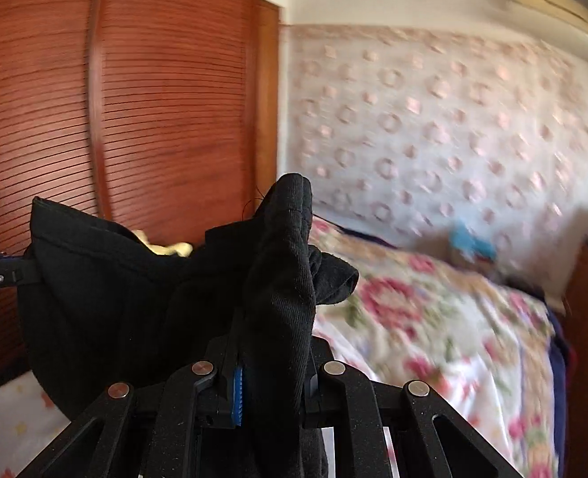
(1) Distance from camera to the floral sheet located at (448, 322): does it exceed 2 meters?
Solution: Nope
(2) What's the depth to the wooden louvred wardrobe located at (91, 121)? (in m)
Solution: 0.590 meters
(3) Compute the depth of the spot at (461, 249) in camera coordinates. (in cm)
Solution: 149.4 centimeters
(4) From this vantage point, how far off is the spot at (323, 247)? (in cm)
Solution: 127.4 centimeters
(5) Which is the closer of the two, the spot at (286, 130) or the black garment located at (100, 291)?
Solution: The black garment located at (100, 291)
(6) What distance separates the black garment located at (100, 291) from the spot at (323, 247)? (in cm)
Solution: 116.2 centimeters
